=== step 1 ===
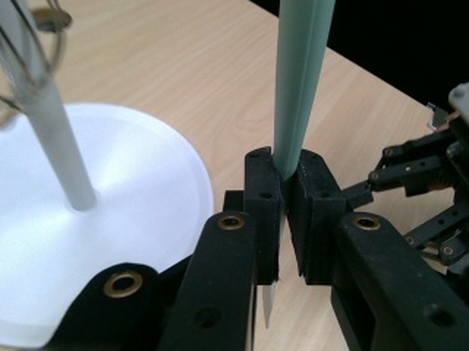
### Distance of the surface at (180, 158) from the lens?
Close to 11.8 inches.

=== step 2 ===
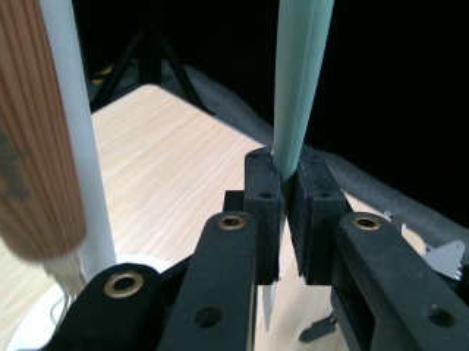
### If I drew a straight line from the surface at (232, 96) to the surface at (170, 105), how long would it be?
Roughly 38.8 inches in a straight line.

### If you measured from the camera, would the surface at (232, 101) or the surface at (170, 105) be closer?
The surface at (170, 105) is closest.

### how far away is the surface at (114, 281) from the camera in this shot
Estimated at 2.5 inches.

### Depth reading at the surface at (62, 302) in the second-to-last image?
Estimated at 8.8 inches.

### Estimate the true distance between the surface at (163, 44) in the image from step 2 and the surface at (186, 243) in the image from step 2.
It comes to 47.2 inches.

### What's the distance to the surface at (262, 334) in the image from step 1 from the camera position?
I'd say 9.5 inches.

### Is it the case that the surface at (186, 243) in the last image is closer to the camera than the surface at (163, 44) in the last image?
yes

